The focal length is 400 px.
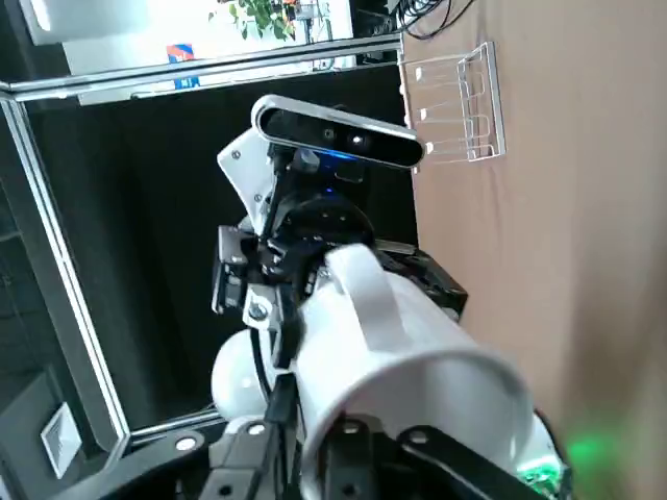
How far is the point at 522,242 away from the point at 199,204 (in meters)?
0.981

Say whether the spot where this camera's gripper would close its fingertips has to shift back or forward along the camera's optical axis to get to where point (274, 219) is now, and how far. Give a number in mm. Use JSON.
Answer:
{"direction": "forward", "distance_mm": 88}

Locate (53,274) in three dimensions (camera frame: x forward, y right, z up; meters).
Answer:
(1.279, -0.899, -0.072)

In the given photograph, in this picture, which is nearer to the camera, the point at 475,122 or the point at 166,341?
the point at 475,122

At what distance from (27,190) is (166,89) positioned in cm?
51.9

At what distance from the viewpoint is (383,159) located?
225 millimetres

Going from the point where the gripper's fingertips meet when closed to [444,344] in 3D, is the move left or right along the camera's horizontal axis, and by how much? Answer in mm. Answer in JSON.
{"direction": "right", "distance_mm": 43}

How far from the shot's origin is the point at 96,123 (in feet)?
4.004

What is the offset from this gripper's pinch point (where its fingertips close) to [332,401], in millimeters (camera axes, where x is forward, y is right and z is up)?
(-38, 8, 11)

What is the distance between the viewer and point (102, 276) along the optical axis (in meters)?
1.298

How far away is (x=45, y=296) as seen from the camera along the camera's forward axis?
1291 mm

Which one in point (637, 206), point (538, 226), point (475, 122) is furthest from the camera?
point (475, 122)

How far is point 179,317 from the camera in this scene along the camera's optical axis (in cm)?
138.2

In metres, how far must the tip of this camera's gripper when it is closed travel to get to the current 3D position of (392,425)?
0.034

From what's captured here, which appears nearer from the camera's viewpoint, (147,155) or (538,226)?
(538,226)

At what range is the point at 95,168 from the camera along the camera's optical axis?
4.064 feet

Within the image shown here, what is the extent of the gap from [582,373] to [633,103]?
46.1 cm

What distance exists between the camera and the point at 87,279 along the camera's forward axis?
1288mm

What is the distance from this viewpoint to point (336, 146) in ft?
0.729

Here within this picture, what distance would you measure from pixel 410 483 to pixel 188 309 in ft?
4.575

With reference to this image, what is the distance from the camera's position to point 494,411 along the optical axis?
0.144 m

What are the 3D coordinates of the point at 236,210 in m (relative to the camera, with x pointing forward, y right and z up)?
(1.355, -0.332, 0.138)

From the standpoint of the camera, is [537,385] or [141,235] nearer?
[537,385]

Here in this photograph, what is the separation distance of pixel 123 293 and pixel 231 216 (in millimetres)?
436

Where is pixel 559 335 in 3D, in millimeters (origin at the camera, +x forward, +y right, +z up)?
(767, 429, -161)

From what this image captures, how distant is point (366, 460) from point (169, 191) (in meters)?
1.350

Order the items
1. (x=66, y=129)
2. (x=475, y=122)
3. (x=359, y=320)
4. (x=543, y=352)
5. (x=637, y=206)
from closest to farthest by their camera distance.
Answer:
(x=359, y=320) < (x=637, y=206) < (x=543, y=352) < (x=475, y=122) < (x=66, y=129)
